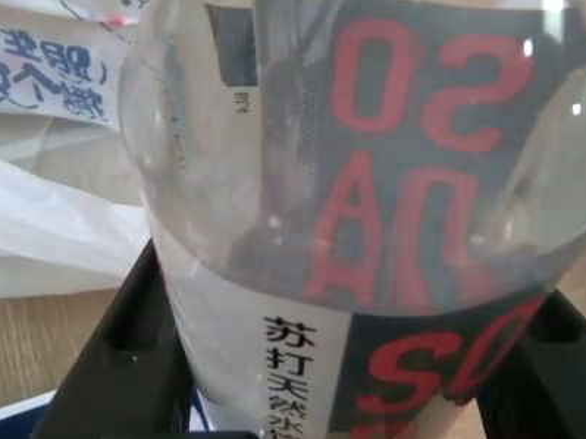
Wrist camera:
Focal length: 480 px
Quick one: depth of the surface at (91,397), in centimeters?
6.9 cm
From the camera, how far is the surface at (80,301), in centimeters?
21.5 cm
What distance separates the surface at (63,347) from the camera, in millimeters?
196 mm
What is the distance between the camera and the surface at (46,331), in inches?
7.6 in
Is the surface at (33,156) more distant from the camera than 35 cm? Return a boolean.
False
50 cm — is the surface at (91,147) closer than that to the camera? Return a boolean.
True
